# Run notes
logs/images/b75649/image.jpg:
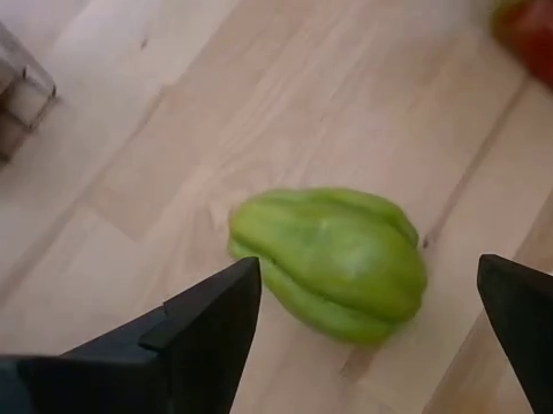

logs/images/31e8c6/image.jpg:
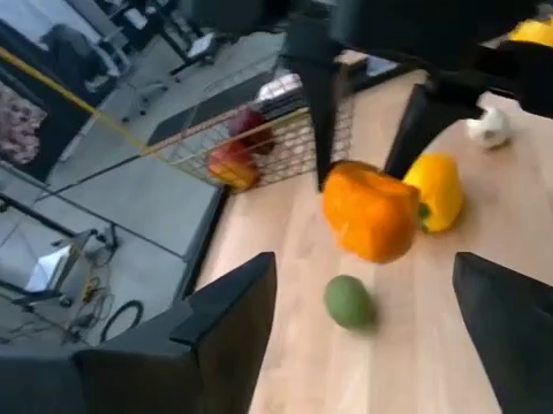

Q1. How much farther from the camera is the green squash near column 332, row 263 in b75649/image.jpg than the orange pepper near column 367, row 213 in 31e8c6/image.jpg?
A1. 2.7 centimeters

